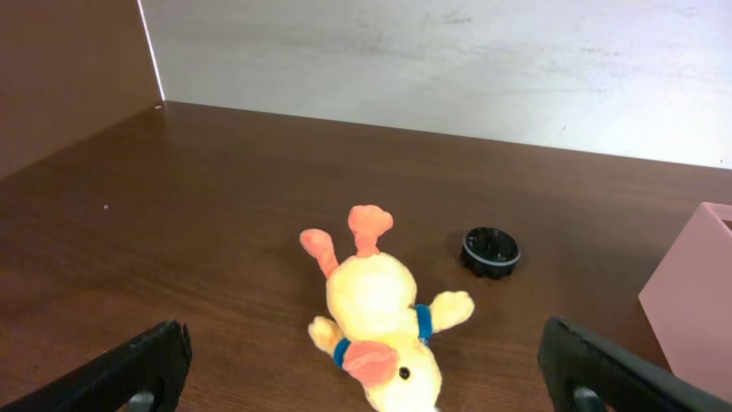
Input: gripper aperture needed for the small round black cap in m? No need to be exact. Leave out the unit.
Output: 0.05
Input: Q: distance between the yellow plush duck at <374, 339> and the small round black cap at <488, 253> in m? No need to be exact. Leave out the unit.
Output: 0.16
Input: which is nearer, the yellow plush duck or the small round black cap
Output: yellow plush duck
